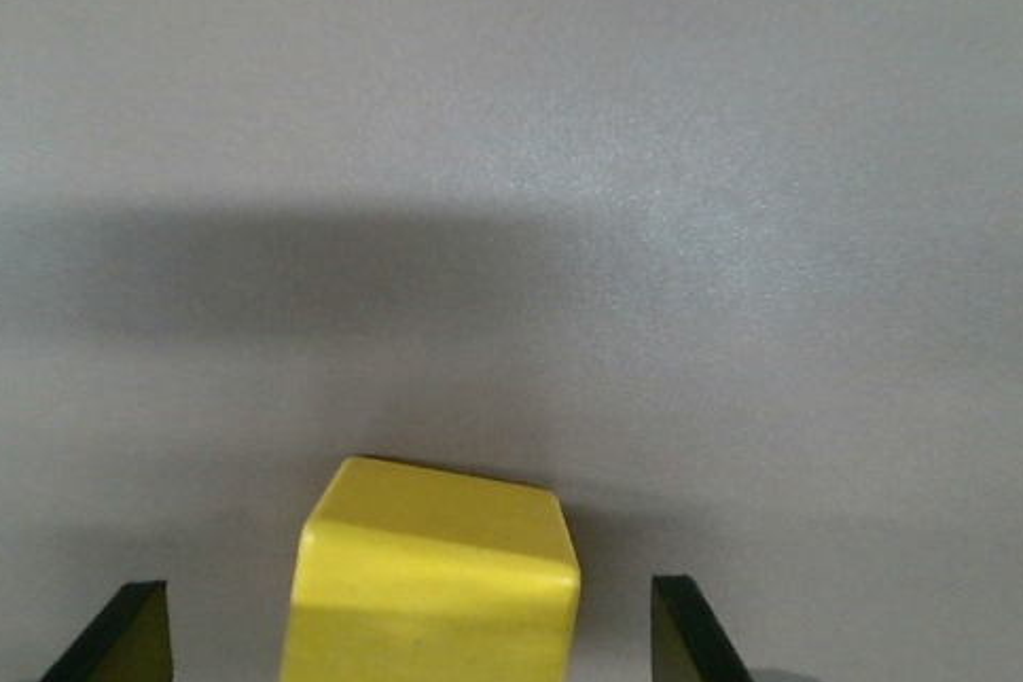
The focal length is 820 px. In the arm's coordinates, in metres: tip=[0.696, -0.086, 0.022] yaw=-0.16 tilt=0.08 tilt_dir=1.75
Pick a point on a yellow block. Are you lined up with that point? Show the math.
Yellow block: pixel (428, 657)
Where the gripper would land: (410, 593)
Gap right in the image: about 0.005 m
Gap up in the image: about -0.004 m
Image right, in the arm's axes = (cos(yaw), sin(yaw)) = (cos(-0.16), sin(-0.16)) = (0.987, -0.159)
Image up, in the arm's axes = (-sin(yaw), cos(yaw)) = (0.159, 0.987)
Move = gap right * image right + gap up * image up = 0.005 * (0.987, -0.159) + (-0.004) * (0.159, 0.987) = (0.004, -0.005) m
Target = tip + move = (0.696, -0.086) + (0.004, -0.005) = (0.700, -0.091) m
Length of the move = sqrt(0.004^2 + (-0.005)^2) = 0.006 m
Lined up (within 0.02 m)? 0.006 < 0.02, so yes
